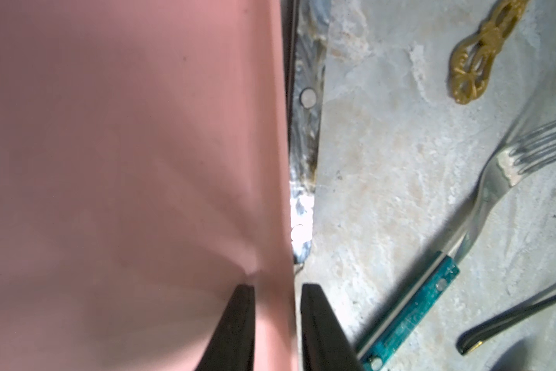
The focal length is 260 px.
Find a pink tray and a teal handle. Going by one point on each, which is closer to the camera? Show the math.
Pink tray: at (99, 209), depth: about 8.1 cm
Teal handle: at (404, 322), depth: about 13.2 cm
Depths: 8.1 < 13.2
Closer to the camera: pink tray
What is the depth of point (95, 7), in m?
0.073
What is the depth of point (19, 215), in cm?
7.5
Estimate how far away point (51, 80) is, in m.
0.072
